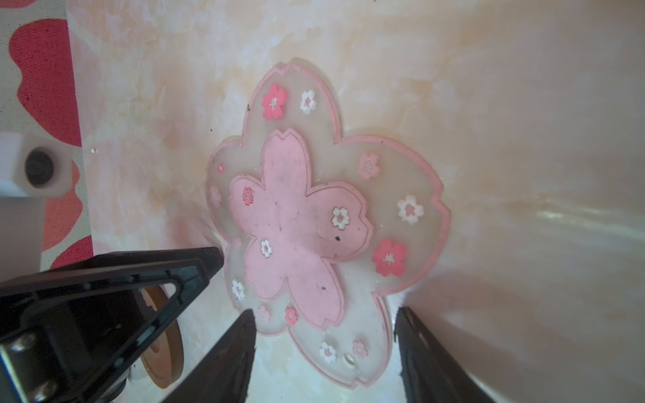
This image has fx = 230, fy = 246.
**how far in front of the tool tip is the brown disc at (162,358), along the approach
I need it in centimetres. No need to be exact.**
8 cm.

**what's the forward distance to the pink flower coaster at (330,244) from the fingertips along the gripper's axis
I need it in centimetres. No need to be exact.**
3 cm.

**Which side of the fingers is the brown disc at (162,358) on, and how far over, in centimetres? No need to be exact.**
Left: 17 cm.

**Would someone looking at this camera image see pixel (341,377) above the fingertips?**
No.

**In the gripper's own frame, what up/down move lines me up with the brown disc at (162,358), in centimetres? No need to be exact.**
Down: 17 cm.

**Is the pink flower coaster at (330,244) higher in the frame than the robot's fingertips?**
Yes.

